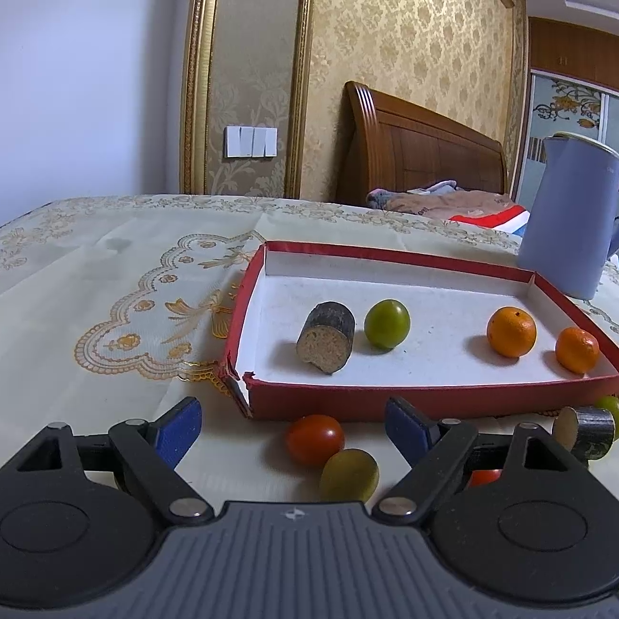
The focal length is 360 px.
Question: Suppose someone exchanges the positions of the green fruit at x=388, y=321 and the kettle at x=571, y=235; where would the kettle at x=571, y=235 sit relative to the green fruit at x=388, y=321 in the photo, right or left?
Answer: left

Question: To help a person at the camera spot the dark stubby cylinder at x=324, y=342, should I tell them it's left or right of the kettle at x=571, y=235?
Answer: left

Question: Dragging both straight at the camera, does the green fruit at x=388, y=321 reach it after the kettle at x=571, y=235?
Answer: no

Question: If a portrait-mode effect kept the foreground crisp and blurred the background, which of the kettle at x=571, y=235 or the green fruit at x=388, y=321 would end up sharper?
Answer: the green fruit

